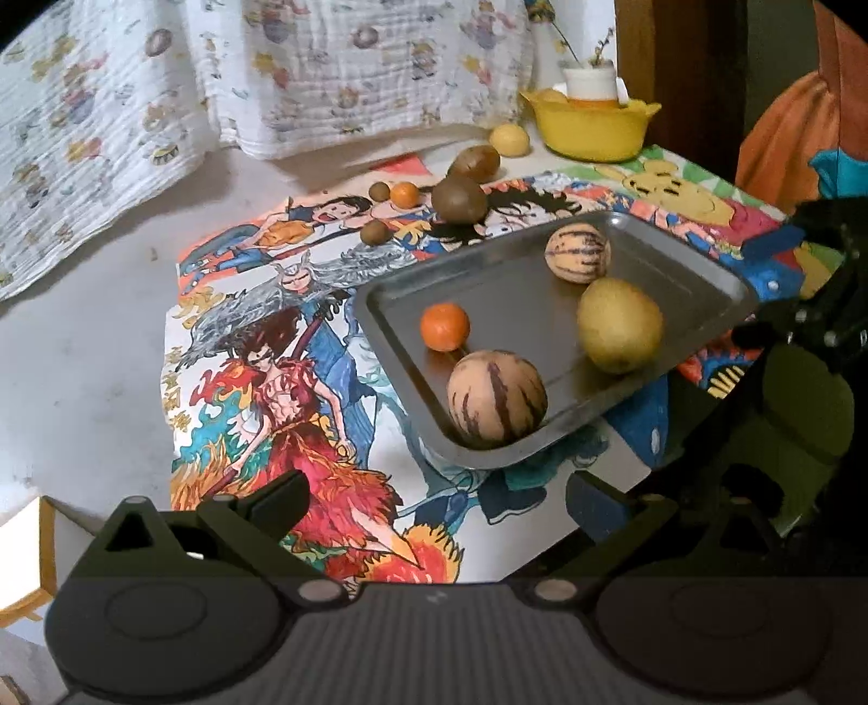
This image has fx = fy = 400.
Input: distance from camera to the yellow bowl in cm? Roughly is fine. Leave out the unit.
Output: 47
Input: Do you know how wide the small orange fruit @ <444, 326> is in cm? Roughly is fine. Leave out the unit.
Output: 3
Input: Tell me how far into the scene the small orange fruit @ <444, 326> sits, measured from the camera. (Unit: cm) Roughly is fine. Leave out the unit.
Output: 26
Input: The small round brown fruit @ <459, 202> and the cartoon-printed cloth @ <275, 383>: which of them is farther from the lens?
Output: small round brown fruit
